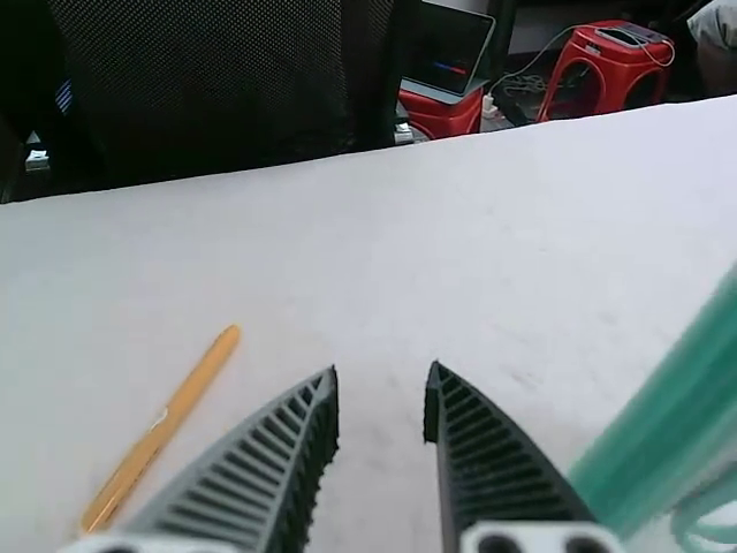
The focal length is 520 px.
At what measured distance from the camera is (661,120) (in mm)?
506

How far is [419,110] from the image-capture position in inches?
47.32

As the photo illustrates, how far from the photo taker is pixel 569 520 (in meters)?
0.08

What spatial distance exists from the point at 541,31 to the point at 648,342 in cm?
218.3

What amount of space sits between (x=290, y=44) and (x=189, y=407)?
14.79 inches

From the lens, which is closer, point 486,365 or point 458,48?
point 486,365

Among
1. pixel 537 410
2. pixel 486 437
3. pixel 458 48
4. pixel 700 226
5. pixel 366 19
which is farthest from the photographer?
pixel 458 48

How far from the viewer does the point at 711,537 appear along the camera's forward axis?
228 mm

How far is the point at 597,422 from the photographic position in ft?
0.91

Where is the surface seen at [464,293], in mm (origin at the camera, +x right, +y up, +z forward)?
(62, -10, 341)

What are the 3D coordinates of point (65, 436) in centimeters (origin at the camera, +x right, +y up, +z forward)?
(-15.6, -8.1, 26.8)

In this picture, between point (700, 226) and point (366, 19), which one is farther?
point (366, 19)

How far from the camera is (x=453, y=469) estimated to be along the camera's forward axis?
9.0 centimetres

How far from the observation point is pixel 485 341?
1.026ft

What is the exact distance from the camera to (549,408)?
28.2cm

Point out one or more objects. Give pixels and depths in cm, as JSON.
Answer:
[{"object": "red stool", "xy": [605, 63], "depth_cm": 162.8}]

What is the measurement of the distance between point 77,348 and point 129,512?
0.11 m

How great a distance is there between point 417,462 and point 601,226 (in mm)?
240
